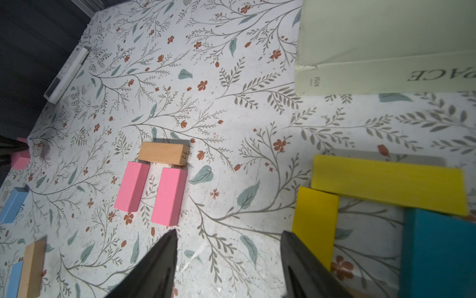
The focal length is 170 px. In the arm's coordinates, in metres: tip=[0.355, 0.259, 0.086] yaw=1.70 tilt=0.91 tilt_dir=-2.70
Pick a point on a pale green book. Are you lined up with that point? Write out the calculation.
Pale green book: pixel (372, 46)
Where the gripper would land if it went straight down: (260, 233)
Error right in the image ≈ 0.109 m
Error up in the image ≈ 0.130 m
Image right, in the arm's axes = (cos(yaw), sin(yaw)) = (cos(1.70), sin(1.70)) = (-0.129, 0.992)
Image up, in the arm's axes = (-sin(yaw), cos(yaw)) = (-0.992, -0.129)
Move = error right * image right + error up * image up = 0.109 * (-0.129, 0.992) + 0.130 * (-0.992, -0.129) = (-0.143, 0.091) m
New position = tip + move = (0.355, 0.259) + (-0.143, 0.091) = (0.212, 0.350) m
Distance to move = sqrt((-0.143)^2 + 0.091^2) = 0.169 m
Lined up (within 0.02 m)? 0.169 >= 0.02, so no
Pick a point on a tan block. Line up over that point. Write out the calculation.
Tan block: pixel (167, 153)
Where the gripper would land if it went straight down: (260, 233)
Error right in the image ≈ -0.113 m
Error up in the image ≈ 0.085 m
Image right, in the arm's axes = (cos(yaw), sin(yaw)) = (cos(1.70), sin(1.70)) = (-0.129, 0.992)
Image up, in the arm's axes = (-sin(yaw), cos(yaw)) = (-0.992, -0.129)
Move = error right * image right + error up * image up = -0.113 * (-0.129, 0.992) + 0.085 * (-0.992, -0.129) = (-0.070, -0.123) m
New position = tip + move = (0.355, 0.259) + (-0.070, -0.123) = (0.285, 0.136) m
Distance to move = sqrt((-0.070)^2 + (-0.123)^2) = 0.142 m
Lined up to begin with (within 0.02 m)? 0.142 >= 0.02, so no
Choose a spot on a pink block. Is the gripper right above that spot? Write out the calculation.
Pink block: pixel (166, 212)
Where the gripper would land if it went straight down: (260, 233)
Error right in the image ≈ -0.105 m
Error up in the image ≈ 0.018 m
Image right, in the arm's axes = (cos(yaw), sin(yaw)) = (cos(1.70), sin(1.70)) = (-0.129, 0.992)
Image up, in the arm's axes = (-sin(yaw), cos(yaw)) = (-0.992, -0.129)
Move = error right * image right + error up * image up = -0.105 * (-0.129, 0.992) + 0.018 * (-0.992, -0.129) = (-0.004, -0.106) m
New position = tip + move = (0.355, 0.259) + (-0.004, -0.106) = (0.351, 0.153) m
Distance to move = sqrt((-0.004)^2 + (-0.106)^2) = 0.106 m
Lined up (within 0.02 m)? 0.106 >= 0.02, so no
